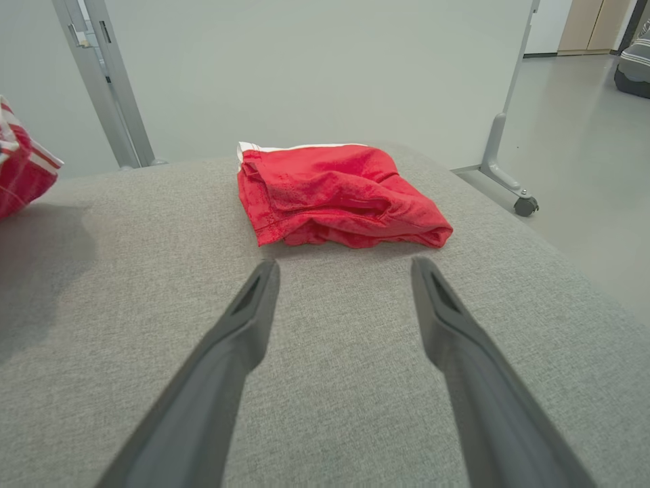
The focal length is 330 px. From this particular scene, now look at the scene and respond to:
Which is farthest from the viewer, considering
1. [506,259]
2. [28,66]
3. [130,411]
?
[28,66]

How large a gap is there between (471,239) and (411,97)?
645mm

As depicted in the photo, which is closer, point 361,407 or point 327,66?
point 361,407

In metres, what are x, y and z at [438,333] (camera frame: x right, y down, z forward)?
(0.029, 0.023, 0.085)

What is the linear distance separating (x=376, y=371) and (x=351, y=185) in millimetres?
126

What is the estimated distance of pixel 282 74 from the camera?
671mm

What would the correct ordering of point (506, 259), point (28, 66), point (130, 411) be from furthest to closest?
point (28, 66) > point (506, 259) > point (130, 411)

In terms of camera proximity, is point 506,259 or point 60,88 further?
point 60,88

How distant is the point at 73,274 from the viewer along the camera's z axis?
9.78 inches

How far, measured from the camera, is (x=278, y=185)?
23.6cm

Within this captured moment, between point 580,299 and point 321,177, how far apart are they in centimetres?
21.5

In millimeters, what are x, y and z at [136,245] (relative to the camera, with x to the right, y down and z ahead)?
(-155, 1, 275)

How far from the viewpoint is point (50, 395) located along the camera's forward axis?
17.9 cm

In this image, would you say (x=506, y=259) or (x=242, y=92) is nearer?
(x=506, y=259)

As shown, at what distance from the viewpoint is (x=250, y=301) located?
0.299 ft

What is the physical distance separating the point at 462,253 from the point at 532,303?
0.212 ft

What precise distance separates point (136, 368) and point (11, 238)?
0.666 feet

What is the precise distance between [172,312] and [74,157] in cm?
59.3

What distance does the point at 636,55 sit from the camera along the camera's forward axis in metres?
2.103

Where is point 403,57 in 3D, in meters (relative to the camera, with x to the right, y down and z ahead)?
(0.179, -0.428, 0.750)

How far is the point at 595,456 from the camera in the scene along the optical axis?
160mm

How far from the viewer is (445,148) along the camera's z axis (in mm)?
977

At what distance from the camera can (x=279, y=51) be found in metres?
0.647
